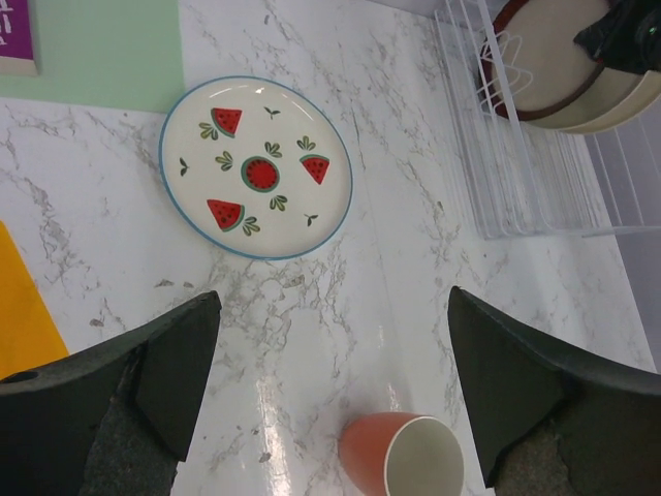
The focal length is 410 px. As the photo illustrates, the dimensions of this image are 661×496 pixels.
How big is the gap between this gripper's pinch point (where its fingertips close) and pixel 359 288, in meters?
0.311

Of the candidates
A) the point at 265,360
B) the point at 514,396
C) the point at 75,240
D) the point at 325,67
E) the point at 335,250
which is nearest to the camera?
the point at 514,396

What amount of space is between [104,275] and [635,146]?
0.884 metres

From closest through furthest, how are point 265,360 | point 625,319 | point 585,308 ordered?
point 265,360
point 585,308
point 625,319

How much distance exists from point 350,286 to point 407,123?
25.3 centimetres

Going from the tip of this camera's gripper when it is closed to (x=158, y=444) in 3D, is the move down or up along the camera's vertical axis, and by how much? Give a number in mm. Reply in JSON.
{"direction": "down", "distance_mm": 29}

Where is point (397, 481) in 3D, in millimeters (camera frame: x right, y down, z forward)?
(56, 213, 369)

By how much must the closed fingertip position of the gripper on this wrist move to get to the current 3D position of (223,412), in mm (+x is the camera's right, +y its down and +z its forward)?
(-100, 128, 213)

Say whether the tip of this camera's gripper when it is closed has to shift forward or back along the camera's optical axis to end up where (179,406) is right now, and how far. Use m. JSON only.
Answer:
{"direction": "back", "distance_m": 0.039}

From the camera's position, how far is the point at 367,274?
18.39 inches

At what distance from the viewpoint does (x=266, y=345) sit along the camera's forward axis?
0.395 m

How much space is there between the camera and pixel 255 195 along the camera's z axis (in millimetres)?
422

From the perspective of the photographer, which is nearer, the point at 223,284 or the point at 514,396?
the point at 514,396

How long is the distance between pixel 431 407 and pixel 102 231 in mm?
386

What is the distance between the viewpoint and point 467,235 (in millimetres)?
555

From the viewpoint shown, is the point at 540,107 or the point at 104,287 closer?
the point at 104,287

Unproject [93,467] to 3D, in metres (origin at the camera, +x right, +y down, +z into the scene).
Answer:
(-0.045, 0.040, 0.074)

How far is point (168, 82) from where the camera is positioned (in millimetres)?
416

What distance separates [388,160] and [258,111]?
0.177 metres

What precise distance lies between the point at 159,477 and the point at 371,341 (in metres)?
0.361

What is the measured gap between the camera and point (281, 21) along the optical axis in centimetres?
50.5

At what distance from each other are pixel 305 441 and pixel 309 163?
0.293 meters

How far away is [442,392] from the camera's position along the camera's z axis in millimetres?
472

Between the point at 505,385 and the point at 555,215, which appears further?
the point at 555,215

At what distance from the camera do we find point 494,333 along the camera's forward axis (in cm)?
10.3

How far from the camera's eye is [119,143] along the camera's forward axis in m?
0.380

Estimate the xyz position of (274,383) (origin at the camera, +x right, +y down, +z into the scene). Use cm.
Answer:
(-6.0, 12.9, 38.9)
